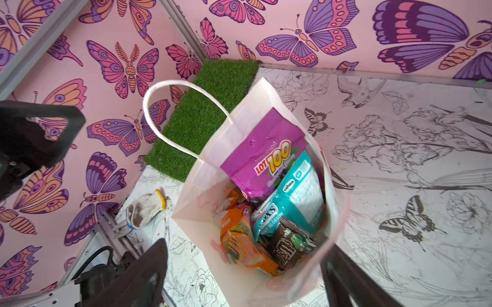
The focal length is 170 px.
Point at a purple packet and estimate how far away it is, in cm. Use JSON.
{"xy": [258, 163], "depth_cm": 25.1}
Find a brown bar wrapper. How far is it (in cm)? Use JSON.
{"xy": [293, 243], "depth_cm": 23.3}
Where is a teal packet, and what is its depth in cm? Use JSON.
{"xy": [296, 200], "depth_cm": 24.2}
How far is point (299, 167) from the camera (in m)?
0.246
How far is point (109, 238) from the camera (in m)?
0.607
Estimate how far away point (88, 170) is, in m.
0.586
